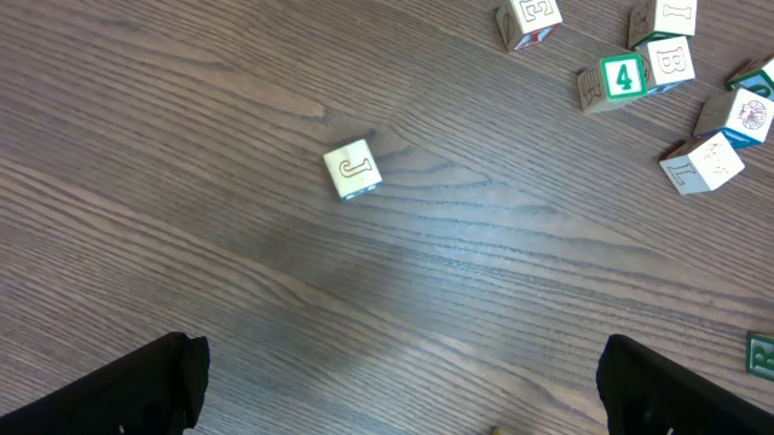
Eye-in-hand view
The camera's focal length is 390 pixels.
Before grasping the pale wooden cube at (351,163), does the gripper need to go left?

yep

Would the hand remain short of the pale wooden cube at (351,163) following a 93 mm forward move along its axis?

yep

